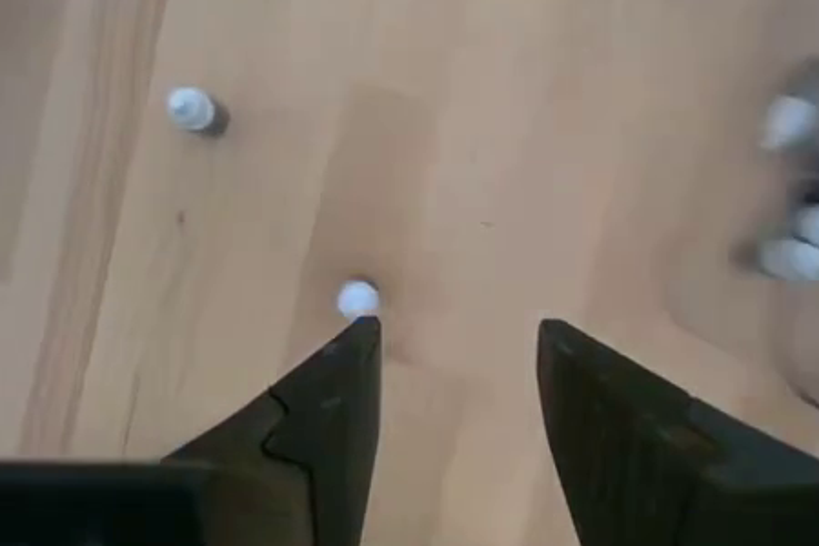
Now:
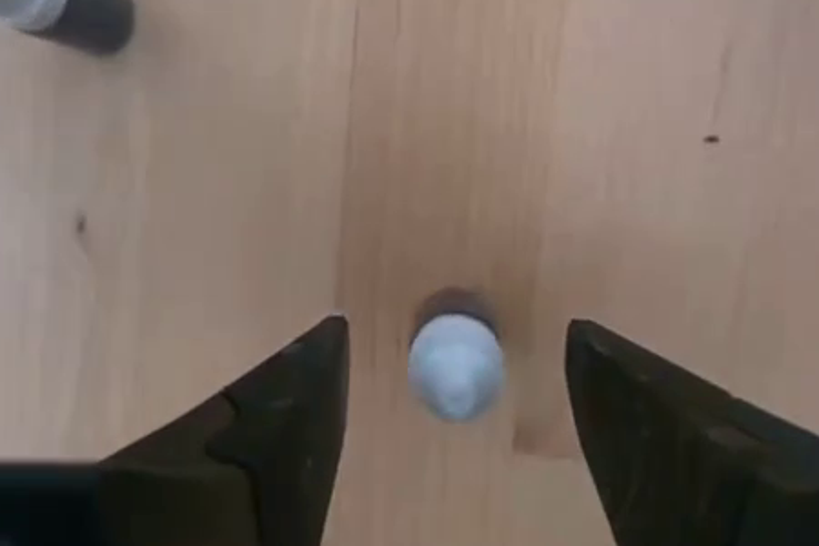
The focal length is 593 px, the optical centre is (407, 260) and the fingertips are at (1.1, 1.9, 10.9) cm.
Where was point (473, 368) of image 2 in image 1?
[368, 310]
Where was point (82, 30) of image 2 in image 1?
[209, 129]
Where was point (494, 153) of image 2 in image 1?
[389, 213]
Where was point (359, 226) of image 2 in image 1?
[320, 236]
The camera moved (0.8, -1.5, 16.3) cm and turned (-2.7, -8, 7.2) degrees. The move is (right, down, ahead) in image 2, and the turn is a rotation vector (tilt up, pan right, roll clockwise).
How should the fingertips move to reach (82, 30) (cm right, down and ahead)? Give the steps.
Same point in image 1: (209, 129)
Lens distortion: small
Corrected for the turn = (209, 129) rotated by (2.7, 8, -7.2) degrees = (280, 125)
Parallax in x = 280 - 82 = 198 px
Pixels from centre = 280 - 407 = -127 px
Depth = (focal length * move right - pixels from centre * move ahead) / parallax = (593 * 0.8 - (-127) * 16.3) / 198 = (474.4 - (-2070.1)) / 198 = 2544.5 / 198 = 12.9 cm
Right of the camera = (x - centre x) * depth / focal length = (82 - 407) * 12.9 / 593 = -7.1 cm
Down from the camera = (y - centre y) * depth / focal length = (30 - 260) * 12.9 / 593 = -5.0 cm
From the fingertips = (right, down, depth) - fingertips = (-7.1, -5.0, 12.9) - (1.1, 1.9, 10.9) = (-8.2, -6.9, 2.0) cm
Between the fingers? no
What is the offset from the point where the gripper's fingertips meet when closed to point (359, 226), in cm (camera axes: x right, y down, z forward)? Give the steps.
Same point in image 1: (320, 236)
Lens distortion: small
Corrected for the turn = (320, 236) rotated by (2.7, 8, -7.2) degrees = (399, 214)
Parallax in x = 399 - 359 = 40 px
Pixels from centre = 399 - 407 = -8 px
Depth = (focal length * move right - pixels from centre * move ahead) / parallax = (593 * 0.8 - (-8) * 16.3) / 40 = (474.4 - (-130.4)) / 40 = 604.8 / 40 = 15.1 cm
Right of the camera = (x - centre x) * depth / focal length = (359 - 407) * 15.1 / 593 = -1.2 cm
Down from the camera = (y - centre y) * depth / focal length = (226 - 260) * 15.1 / 593 = -0.9 cm
From the fingertips = (right, down, depth) - fingertips = (-1.2, -0.9, 15.1) - (1.1, 1.9, 10.9) = (-2.3, -2.8, 4.2) cm
Between the fingers? no
